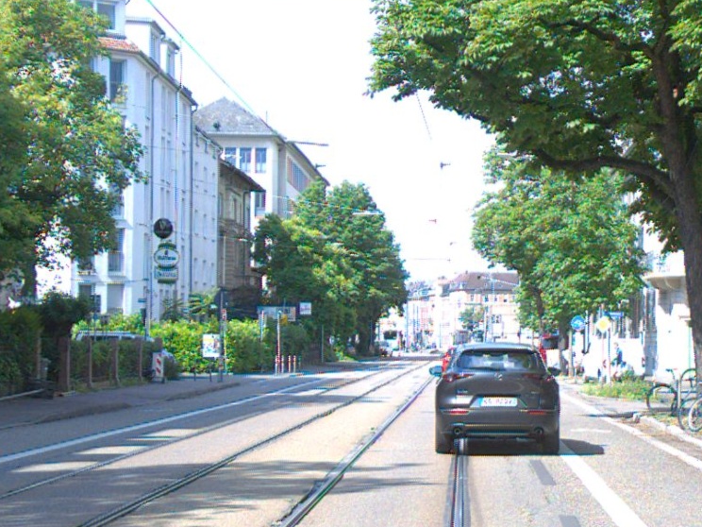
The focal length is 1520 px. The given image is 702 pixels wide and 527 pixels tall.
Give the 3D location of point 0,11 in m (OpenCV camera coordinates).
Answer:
(-7.39, -5.08, 33.63)

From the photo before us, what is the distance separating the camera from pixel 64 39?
37151 millimetres

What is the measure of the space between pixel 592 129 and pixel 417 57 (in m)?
4.21

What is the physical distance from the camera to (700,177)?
29956 millimetres

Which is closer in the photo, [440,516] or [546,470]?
[440,516]

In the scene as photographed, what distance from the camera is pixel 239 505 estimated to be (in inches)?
579

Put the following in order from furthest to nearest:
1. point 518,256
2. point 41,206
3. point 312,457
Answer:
1. point 518,256
2. point 41,206
3. point 312,457

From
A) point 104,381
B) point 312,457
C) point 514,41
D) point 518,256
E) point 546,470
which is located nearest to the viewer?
point 546,470

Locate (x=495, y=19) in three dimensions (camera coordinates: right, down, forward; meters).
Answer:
(2.59, -4.14, 27.19)

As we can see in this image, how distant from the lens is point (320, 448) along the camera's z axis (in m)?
22.9

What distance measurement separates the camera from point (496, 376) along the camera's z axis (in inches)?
812

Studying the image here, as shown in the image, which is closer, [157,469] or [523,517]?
[523,517]

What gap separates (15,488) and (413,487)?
421cm

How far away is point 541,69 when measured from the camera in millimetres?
30978

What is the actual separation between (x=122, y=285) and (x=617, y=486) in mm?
63298

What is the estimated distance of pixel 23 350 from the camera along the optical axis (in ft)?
130

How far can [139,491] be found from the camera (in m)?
16.1

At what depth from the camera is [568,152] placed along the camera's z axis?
32.5 m

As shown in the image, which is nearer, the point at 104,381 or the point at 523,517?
the point at 523,517

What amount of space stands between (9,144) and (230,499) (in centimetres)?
2041

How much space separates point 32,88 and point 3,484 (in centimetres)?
1823

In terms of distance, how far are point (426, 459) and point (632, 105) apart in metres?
11.1

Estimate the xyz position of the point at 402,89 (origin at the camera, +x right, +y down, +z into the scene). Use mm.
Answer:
(1095, -3465, 32154)
